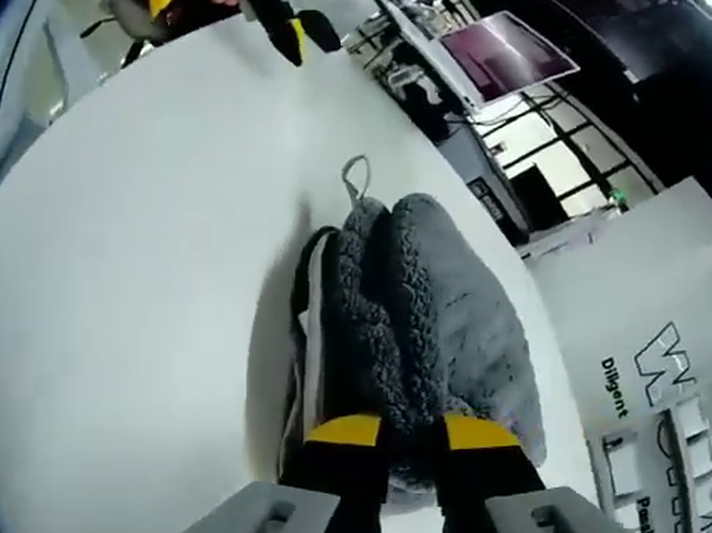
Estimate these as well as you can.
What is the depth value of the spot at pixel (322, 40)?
It's 0.395 meters away.
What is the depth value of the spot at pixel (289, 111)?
It's 0.260 meters away.
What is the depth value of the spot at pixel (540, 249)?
It's 2.266 meters away.
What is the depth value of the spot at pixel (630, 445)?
It's 1.199 meters away.
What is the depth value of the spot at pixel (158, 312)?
It's 0.111 meters away.
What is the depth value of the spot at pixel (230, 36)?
It's 0.234 meters away.
